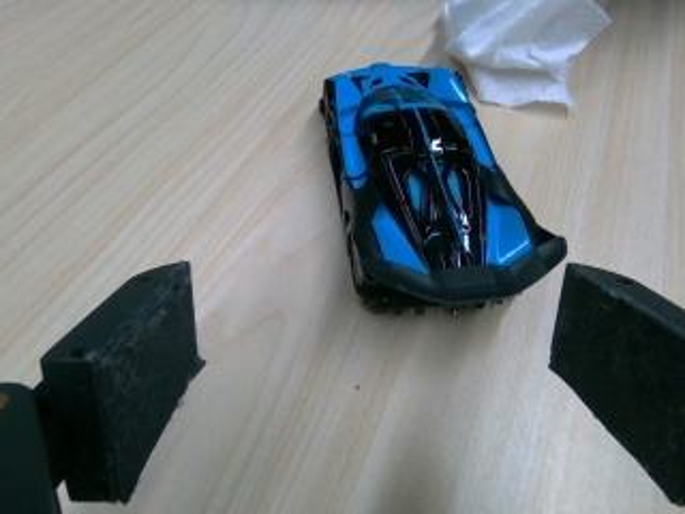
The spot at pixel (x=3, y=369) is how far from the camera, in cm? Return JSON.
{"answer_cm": 16.0}

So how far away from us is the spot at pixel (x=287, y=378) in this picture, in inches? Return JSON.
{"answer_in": 6.3}

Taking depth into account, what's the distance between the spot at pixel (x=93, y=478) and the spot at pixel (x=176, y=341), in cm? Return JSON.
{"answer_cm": 2.6}

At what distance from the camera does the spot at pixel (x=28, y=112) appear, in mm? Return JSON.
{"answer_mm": 243}

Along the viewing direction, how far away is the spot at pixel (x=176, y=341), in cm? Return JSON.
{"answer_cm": 8.5}

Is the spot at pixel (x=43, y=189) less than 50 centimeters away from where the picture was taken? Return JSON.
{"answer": true}

